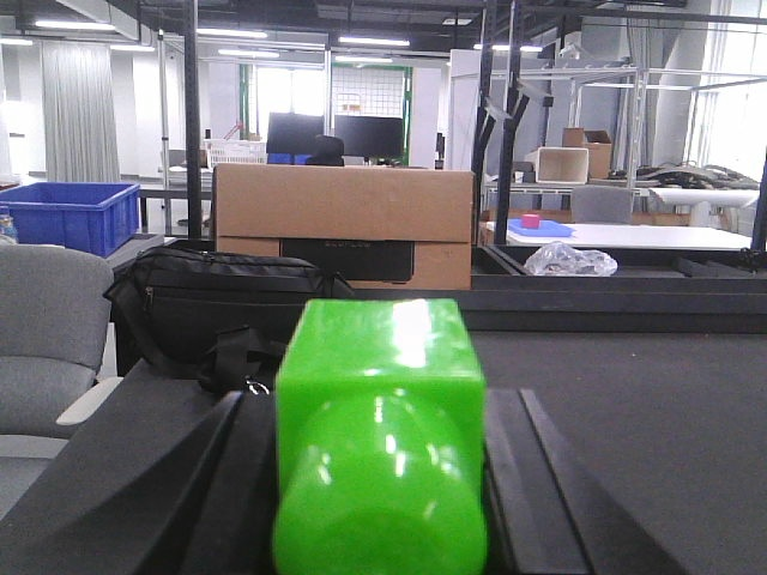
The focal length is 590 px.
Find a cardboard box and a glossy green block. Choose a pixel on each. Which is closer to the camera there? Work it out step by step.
Cardboard box: pixel (342, 222), depth ≈ 104.0 cm
Glossy green block: pixel (381, 347), depth ≈ 9.2 cm
Comparison: 9.2 < 104.0
Closer to the camera: glossy green block
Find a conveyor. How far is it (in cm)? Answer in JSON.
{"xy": [647, 407], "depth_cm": 79.2}
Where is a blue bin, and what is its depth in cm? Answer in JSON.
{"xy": [72, 213], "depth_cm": 151.6}
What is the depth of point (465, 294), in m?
1.058
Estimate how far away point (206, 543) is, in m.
0.074
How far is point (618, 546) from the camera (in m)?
0.071
